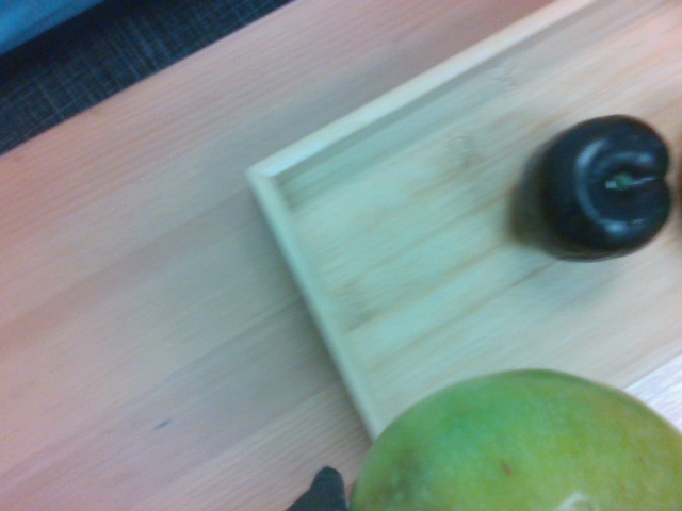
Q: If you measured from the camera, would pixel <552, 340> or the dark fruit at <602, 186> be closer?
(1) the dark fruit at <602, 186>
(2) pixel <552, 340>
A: (1) the dark fruit at <602, 186>
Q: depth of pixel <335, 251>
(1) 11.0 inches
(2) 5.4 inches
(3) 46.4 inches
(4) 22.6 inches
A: (1) 11.0 inches
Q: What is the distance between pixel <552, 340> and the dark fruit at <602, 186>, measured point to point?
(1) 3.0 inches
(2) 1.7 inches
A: (1) 3.0 inches
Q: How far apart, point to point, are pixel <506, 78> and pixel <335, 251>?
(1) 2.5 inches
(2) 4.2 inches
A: (2) 4.2 inches
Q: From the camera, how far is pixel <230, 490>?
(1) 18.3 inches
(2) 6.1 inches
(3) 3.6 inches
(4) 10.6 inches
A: (4) 10.6 inches
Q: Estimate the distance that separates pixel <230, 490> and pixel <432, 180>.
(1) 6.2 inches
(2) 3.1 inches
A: (1) 6.2 inches
